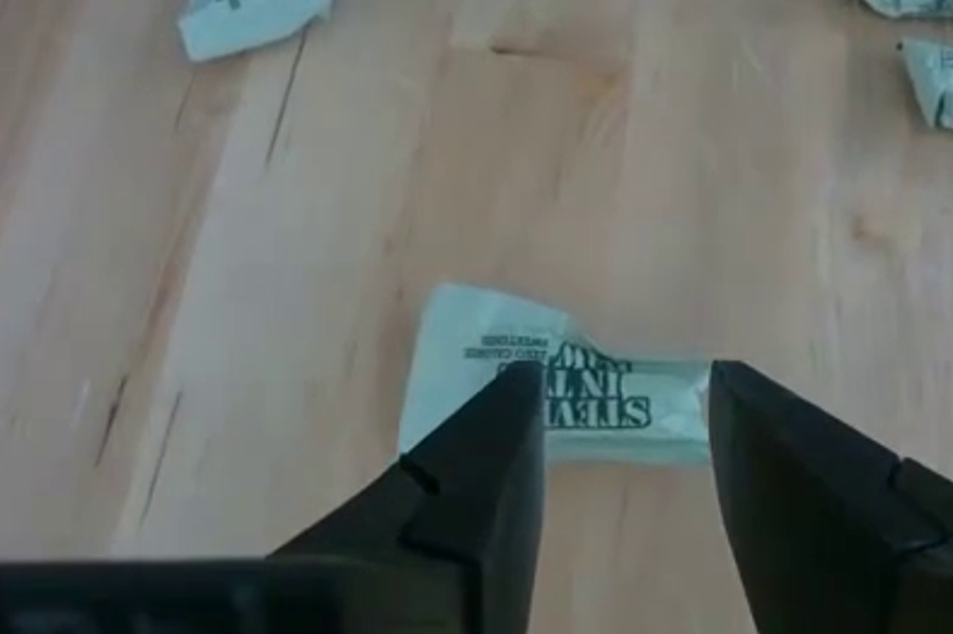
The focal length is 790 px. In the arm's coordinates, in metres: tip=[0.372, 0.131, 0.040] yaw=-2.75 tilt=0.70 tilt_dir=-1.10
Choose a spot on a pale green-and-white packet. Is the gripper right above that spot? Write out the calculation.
Pale green-and-white packet: at (625, 402)
Going straight down, the gripper lands at: (639, 441)
Offset right in the picture ≈ -0.003 m
Offset up in the picture ≈ 0.007 m
Picture right, in the arm's axes = (cos(yaw), sin(yaw)) = (cos(-2.75), sin(-2.75)) = (-0.924, -0.382)
Picture up, in the arm's axes = (-sin(yaw), cos(yaw)) = (0.382, -0.924)
Move = offset right × picture right + offset up × picture up = -0.003 × (-0.924, -0.382) + 0.007 × (0.382, -0.924) = (0.005, -0.005) m
Goal = tip + move = (0.372, 0.131) + (0.005, -0.005) = (0.377, 0.126) m
Length of the move = √(0.005² + (-0.005)²) = 0.007 m
Lined up (within 0.02 m)? 0.007 < 0.02, so yes
